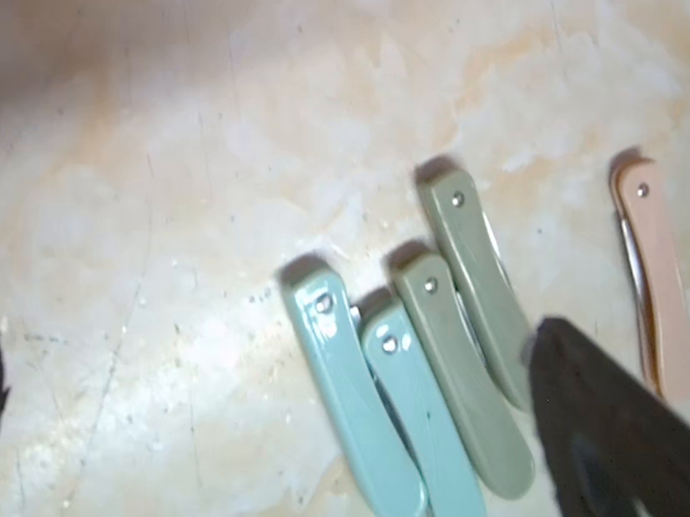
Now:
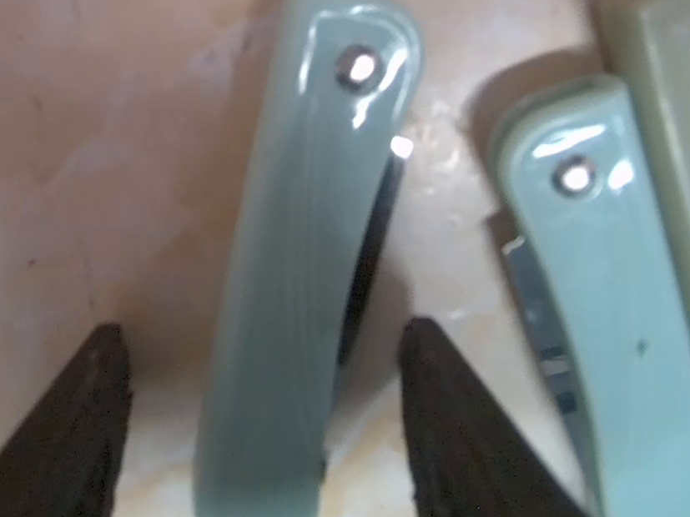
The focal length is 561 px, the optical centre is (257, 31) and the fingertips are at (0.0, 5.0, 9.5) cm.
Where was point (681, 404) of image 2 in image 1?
[450, 440]
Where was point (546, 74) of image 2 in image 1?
[377, 297]
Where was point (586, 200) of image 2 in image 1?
[395, 354]
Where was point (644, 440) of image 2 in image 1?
[438, 461]
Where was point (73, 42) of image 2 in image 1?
[194, 297]
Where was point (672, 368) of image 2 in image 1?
[443, 424]
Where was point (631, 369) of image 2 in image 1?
[425, 425]
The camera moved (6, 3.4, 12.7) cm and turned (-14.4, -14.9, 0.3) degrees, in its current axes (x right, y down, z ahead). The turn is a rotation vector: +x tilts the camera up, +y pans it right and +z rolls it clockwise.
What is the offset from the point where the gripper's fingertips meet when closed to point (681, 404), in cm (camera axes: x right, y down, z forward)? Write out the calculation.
In image 1: (450, 440)
Lens distortion: small, but non-square pixels can throw off triangulation
Estimated depth ≈ 9.1 cm
Right of the camera ≈ 6.9 cm
Down from the camera ≈ 5.6 cm
Offset = (right, down, depth) − fingertips = (6.9, 5.6, 9.1) − (0.0, 5.0, 9.5) = (6.9, 0.6, -0.4) cm
Between the fingers? no
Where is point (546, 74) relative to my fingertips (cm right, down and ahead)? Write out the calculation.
In image 1: (377, 297)
Lens distortion: small, but non-square pixels can throw off triangulation
Estimated depth ≈ 9.0 cm
Right of the camera = (x − centre x) × depth ÷ focal length = (546 − 257) × 9.0 ÷ 561 = 4.6 cm
Down from the camera = (y − centre y) × depth ÷ focal length = (74 − 31) × 9.0 ÷ 561 = 0.7 cm
Offset = (right, down, depth) − fingertips = (4.6, 0.7, 9.0) − (0.0, 5.0, 9.5) = (4.6, -4.3, -0.5) cm
Between the fingers? no
